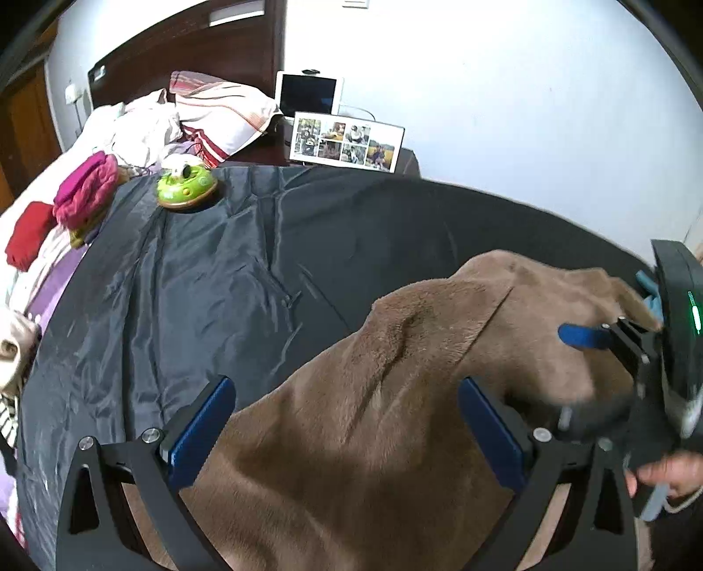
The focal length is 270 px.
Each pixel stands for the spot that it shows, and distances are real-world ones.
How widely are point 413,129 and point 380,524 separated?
3.155 ft

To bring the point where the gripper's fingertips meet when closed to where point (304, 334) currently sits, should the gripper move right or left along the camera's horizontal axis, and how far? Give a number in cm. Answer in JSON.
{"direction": "left", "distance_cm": 2.9}

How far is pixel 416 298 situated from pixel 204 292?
158mm

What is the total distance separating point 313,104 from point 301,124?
0.348 ft

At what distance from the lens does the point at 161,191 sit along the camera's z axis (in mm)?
227

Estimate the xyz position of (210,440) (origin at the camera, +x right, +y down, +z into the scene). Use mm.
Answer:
(-50, 52, 82)

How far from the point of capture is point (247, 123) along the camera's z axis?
0.65 metres

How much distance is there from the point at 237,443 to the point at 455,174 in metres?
0.97

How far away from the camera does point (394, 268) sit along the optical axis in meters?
0.23

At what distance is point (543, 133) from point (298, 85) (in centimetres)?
77.0

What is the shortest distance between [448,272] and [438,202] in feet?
0.37

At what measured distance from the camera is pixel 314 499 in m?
0.11

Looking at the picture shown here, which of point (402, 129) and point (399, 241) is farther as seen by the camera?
point (402, 129)

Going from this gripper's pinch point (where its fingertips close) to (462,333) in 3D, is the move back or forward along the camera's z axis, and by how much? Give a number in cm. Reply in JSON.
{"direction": "forward", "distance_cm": 2.9}

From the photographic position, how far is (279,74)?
586mm

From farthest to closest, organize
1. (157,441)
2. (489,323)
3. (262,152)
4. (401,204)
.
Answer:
(262,152) → (401,204) → (489,323) → (157,441)

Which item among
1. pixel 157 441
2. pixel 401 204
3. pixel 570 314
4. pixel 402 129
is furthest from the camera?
pixel 402 129

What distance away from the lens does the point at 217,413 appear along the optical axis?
0.09 meters

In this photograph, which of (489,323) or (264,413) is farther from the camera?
(489,323)

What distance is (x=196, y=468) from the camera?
6.8 cm

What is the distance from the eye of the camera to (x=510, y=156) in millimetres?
679

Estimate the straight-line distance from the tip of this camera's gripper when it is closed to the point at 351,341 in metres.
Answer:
0.02

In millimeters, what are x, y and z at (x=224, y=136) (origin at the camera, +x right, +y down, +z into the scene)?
(-372, -498, 655)

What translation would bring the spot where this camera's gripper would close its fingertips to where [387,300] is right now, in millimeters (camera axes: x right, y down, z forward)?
(24, -34, 24)

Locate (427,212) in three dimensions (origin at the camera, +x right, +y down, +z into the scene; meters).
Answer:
(0.090, -0.097, 0.281)

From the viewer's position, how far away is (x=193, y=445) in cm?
7.0

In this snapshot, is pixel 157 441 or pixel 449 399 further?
pixel 449 399
